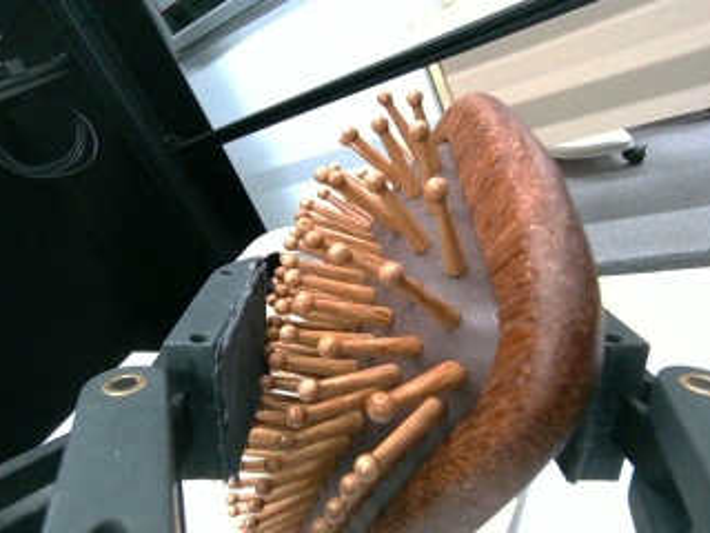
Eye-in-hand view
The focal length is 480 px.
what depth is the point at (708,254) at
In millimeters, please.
It's about 1156 millimeters away.
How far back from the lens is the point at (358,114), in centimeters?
Maybe 136.9 centimeters.
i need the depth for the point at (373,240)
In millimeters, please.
I'd say 123 millimeters.
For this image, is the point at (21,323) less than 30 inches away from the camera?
No
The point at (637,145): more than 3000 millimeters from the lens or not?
No
